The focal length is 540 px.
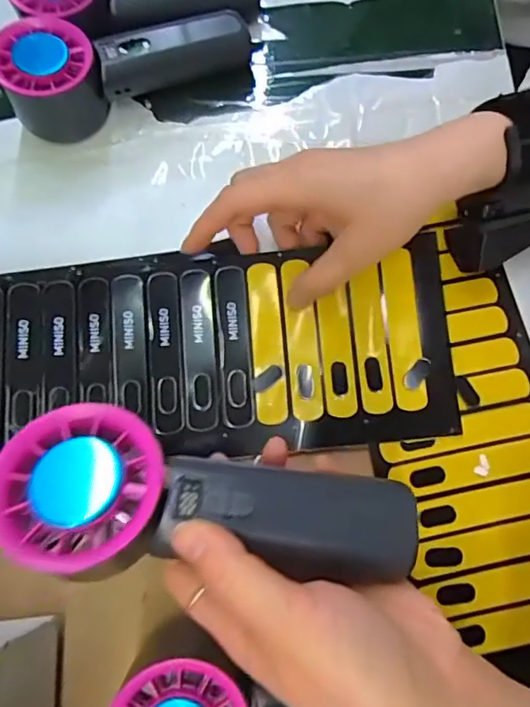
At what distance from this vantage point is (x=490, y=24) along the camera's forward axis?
14.39 inches

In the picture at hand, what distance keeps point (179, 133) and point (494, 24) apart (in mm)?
249

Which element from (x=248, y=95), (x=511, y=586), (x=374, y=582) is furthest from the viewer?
(x=248, y=95)

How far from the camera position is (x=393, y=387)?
0.989 feet

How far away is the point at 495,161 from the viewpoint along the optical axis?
0.26 m

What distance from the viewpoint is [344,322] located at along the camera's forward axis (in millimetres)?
303

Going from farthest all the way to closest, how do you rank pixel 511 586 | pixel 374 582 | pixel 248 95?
1. pixel 248 95
2. pixel 511 586
3. pixel 374 582

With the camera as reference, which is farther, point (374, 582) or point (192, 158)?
point (192, 158)

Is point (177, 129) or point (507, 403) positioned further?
point (177, 129)

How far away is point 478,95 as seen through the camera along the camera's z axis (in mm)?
349

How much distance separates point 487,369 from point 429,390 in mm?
37

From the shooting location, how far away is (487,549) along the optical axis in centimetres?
28.0

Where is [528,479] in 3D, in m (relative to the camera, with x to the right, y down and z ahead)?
(0.143, 0.067, 0.287)

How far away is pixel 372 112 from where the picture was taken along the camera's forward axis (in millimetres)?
355

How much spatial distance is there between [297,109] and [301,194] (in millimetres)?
132

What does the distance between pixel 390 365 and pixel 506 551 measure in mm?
112

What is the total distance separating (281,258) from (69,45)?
18.1cm

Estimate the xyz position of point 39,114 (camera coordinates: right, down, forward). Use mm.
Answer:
(-143, -156, 348)

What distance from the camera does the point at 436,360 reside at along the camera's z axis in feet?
0.99

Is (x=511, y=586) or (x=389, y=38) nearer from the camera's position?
(x=511, y=586)

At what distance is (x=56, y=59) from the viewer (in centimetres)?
31.5

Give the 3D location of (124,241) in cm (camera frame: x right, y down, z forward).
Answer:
(-9.8, -8.1, 38.6)
